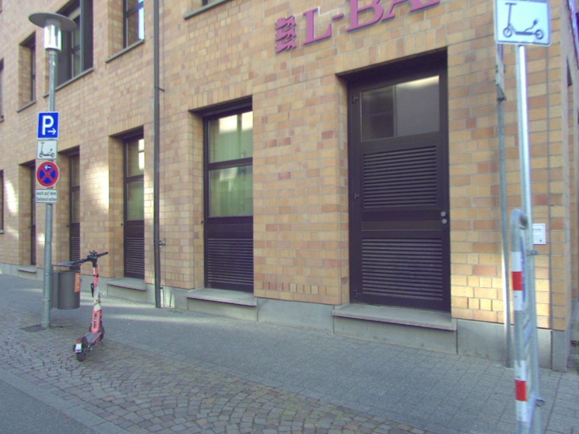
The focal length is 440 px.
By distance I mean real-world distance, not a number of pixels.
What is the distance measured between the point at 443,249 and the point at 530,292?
1.13 meters

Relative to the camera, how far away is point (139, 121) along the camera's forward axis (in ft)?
28.8

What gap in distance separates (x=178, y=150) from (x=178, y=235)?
4.90 ft

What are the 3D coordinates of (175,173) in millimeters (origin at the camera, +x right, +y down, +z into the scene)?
(-2081, -764, 7965)

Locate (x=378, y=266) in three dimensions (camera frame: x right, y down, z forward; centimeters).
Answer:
(121, 65, 600)

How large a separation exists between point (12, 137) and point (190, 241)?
10.1 meters

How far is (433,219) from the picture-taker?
5626 millimetres

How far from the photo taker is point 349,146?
247 inches

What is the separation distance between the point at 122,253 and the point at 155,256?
1.90 m

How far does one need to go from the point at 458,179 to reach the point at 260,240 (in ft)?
9.92

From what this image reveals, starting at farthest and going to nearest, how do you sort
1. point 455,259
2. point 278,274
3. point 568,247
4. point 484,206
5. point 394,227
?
point 278,274 → point 394,227 → point 455,259 → point 484,206 → point 568,247

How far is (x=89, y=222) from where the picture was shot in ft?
33.6

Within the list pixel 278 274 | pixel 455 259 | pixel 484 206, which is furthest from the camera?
pixel 278 274

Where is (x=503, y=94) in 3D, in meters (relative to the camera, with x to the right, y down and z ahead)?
(2.24, -1.24, 4.65)

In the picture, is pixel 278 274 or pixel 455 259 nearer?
pixel 455 259

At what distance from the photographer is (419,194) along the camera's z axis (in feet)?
18.9

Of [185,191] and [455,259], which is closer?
[455,259]

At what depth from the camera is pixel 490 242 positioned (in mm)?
4906

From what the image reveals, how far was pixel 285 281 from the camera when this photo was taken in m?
6.43

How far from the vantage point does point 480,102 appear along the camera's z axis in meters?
4.98

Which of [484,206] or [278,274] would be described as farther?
[278,274]

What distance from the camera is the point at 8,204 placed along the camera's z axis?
14.2 meters

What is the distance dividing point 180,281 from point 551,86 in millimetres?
6140
